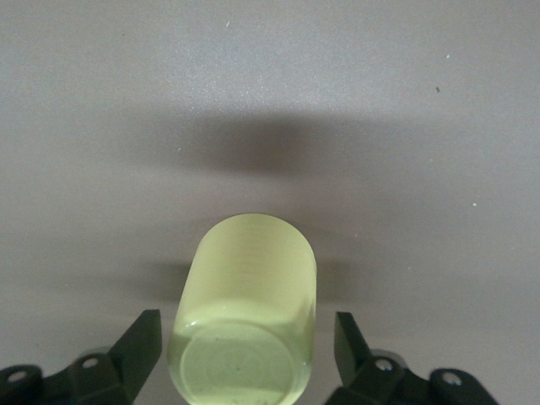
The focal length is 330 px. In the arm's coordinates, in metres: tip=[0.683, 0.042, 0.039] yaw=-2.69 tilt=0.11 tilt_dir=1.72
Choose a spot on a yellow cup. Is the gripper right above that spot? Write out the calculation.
Yellow cup: at (247, 295)
Where the gripper would land: (250, 322)
Error right in the image ≈ 0.003 m
Error up in the image ≈ 0.034 m
Image right, in the arm's axes = (cos(yaw), sin(yaw)) = (cos(-2.69), sin(-2.69)) = (-0.900, -0.436)
Image up, in the arm's axes = (-sin(yaw), cos(yaw)) = (0.436, -0.900)
Move = error right × image right + error up × image up = 0.003 × (-0.900, -0.436) + 0.034 × (0.436, -0.900) = (0.012, -0.032) m
Target = tip + move = (0.683, 0.042) + (0.012, -0.032) = (0.695, 0.010) m
Length of the move = √(0.012² + (-0.032)²) = 0.034 m
Lined up (within 0.02 m)? 0.034 ≥ 0.02, so no
